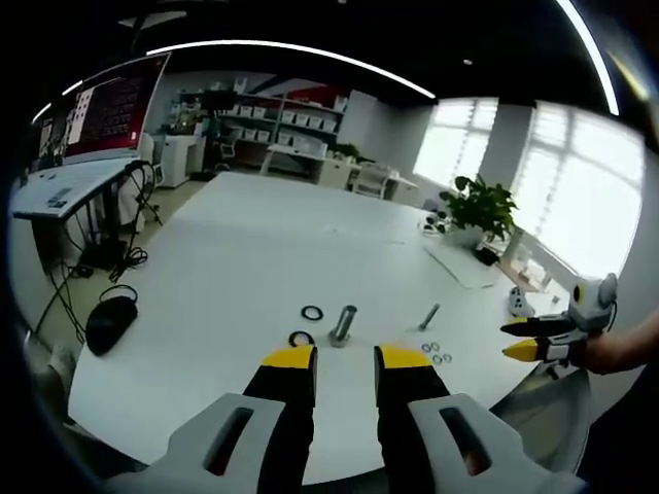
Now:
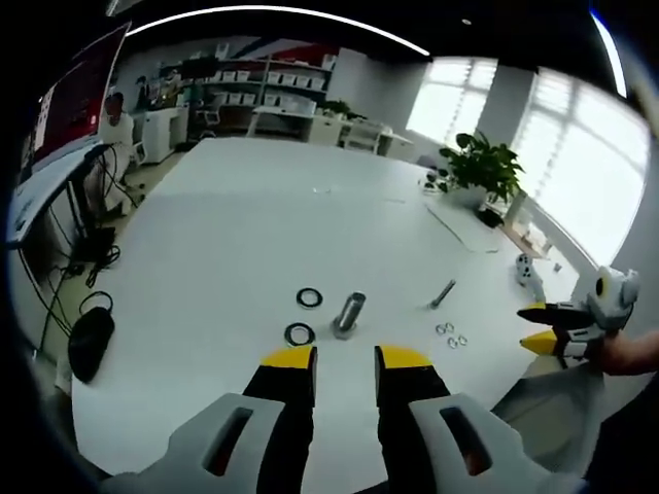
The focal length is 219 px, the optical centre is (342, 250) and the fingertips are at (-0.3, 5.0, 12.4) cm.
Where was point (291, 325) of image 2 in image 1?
[295, 333]
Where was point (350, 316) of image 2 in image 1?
[344, 326]
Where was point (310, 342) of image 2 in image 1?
[311, 345]
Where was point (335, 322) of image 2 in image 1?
[332, 333]
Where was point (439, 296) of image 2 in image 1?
[426, 319]
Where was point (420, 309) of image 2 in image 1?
[408, 330]
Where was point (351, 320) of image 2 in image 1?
[345, 329]
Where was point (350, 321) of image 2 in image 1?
[344, 330]
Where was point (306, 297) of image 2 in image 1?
[309, 313]
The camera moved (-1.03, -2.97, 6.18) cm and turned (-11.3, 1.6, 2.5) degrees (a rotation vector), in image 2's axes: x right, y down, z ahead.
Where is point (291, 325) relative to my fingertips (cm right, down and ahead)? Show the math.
In image 1: (295, 333)
Lens distortion: small
With the camera's turn undone = (295, 333) rotated by (11.3, -1.6, -2.5) degrees = (294, 289)
Shift in y = 289 - 325 = -36 px
Pixels from centre = 289 - 250 = 39 px
Depth = (focal length * move down - pixels from centre * move ahead) / shift = (219 * (-2.97) - 39 * 6.18) / (-36) = (-650.43 - 241.02) / (-36) = -891.45 / (-36) = 24.8 cm
Right of the camera ~ -6.1 cm
Down from the camera ~ 9.1 cm
From the fingertips = (right, down, depth) - fingertips = (-6.1, 9.1, 24.8) - (-0.3, 5.0, 12.4) = (-5.8, 4.1, 12.4) cm
Between the fingers? no
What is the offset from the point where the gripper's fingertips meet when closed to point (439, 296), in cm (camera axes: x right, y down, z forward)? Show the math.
In image 1: (426, 319)
Lens distortion: too large to triangulate
Depth ~ 32.8 cm
Right of the camera ~ 15.9 cm
Down from the camera ~ 7.6 cm
From the fingertips = (right, down, depth) - fingertips = (15.9, 7.6, 32.8) - (-0.3, 5.0, 12.4) = (16.2, 2.6, 20.4) cm
Between the fingers? no
